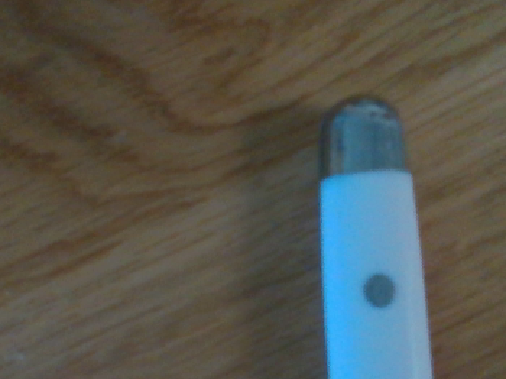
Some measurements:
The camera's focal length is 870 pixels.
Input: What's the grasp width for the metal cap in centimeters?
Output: 1.2 centimetres
